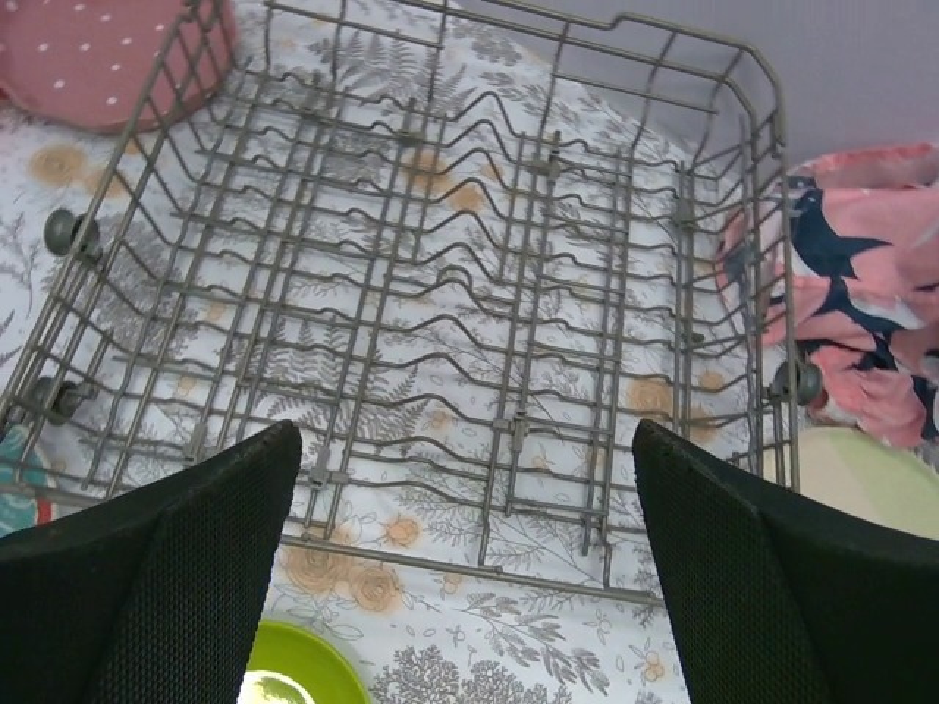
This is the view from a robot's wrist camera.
Suppose the arm on whichever side of the frame is closer handles the lime plate at 295,668. Is that the right-side arm? No.
Looking at a transparency of this image from the side where it reads correctly, is the dish rack at 256,211 to the left or right? Left.
